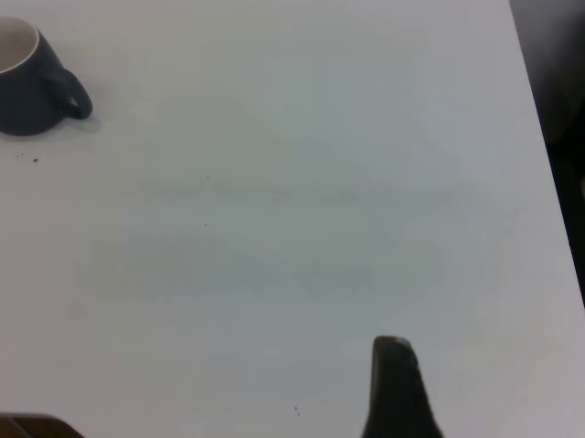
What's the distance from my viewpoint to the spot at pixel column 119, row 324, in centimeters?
48

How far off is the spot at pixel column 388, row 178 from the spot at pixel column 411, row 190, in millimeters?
25

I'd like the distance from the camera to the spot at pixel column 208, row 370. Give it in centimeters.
46

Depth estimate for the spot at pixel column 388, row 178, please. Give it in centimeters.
55

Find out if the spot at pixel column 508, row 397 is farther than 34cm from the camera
yes

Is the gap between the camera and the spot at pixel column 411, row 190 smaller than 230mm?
no

